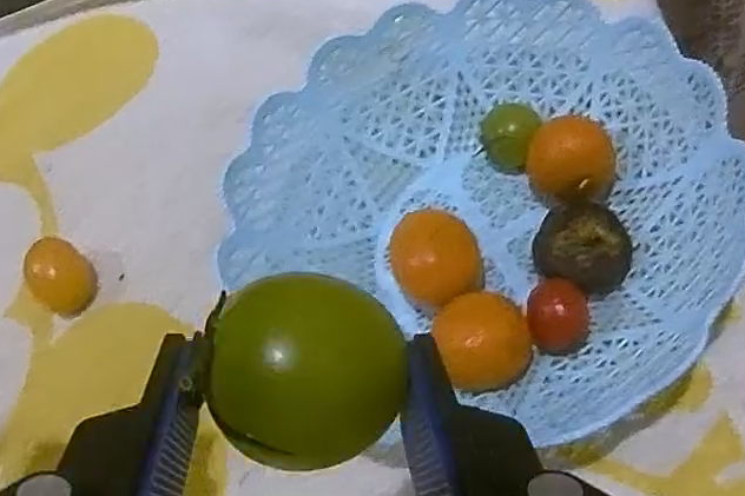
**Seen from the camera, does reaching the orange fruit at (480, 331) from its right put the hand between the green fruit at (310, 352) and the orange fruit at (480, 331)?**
No.

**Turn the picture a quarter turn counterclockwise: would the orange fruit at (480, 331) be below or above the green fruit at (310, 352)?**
Above.

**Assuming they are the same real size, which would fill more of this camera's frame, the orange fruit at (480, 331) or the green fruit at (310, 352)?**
The green fruit.

